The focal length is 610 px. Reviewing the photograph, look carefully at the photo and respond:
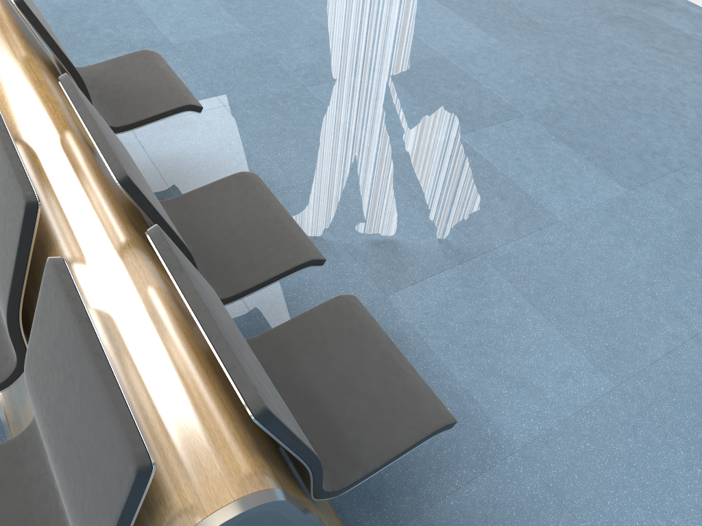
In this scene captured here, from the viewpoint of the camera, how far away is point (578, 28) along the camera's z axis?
4.31 meters

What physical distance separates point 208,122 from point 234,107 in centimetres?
19

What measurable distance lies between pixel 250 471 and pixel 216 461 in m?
0.06

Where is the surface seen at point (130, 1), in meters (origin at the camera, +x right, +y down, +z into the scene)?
(-1.41, -1.68, 3.90)

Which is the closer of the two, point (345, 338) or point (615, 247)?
point (345, 338)

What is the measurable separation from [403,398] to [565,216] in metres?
1.62

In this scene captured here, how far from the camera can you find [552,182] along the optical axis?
298 centimetres

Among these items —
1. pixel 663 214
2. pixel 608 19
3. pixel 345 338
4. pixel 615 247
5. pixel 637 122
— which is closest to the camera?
pixel 345 338

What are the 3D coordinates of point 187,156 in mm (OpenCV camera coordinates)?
(-762, -497, 2834)

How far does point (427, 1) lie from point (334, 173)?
264cm

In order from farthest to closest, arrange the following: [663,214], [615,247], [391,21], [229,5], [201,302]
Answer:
[229,5] > [663,214] > [615,247] > [391,21] > [201,302]

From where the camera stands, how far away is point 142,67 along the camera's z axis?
8.43 feet

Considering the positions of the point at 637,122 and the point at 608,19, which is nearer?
the point at 637,122

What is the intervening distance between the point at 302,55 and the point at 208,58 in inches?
21.7

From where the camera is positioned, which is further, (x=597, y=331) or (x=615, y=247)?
(x=615, y=247)

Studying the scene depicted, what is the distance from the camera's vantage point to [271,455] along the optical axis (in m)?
1.18

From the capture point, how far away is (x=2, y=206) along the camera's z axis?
4.45ft

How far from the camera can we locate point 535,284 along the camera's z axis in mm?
2476

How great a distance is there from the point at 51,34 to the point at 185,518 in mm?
1770

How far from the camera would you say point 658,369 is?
2.23 m

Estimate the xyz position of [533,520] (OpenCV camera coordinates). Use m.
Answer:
(0.54, 0.76, 1.79)

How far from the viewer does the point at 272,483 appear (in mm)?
1022

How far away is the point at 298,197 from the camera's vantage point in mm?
2708
